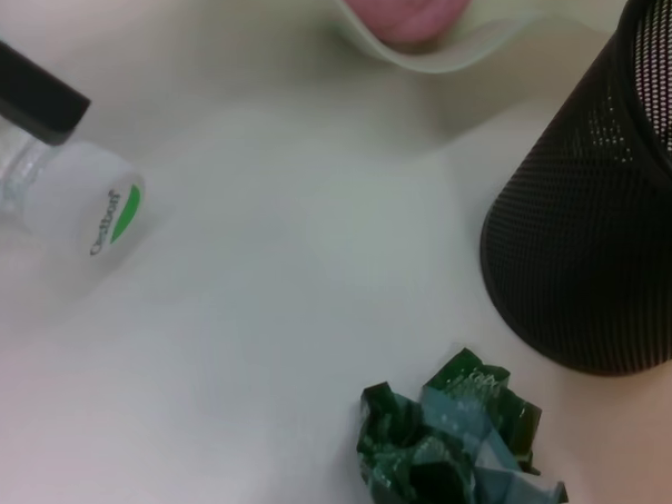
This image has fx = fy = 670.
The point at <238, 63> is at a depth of 0.254m.
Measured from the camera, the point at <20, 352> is 0.206m away.
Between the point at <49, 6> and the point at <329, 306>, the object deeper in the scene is the point at <49, 6>.
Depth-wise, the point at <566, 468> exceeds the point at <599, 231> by 0.048m.
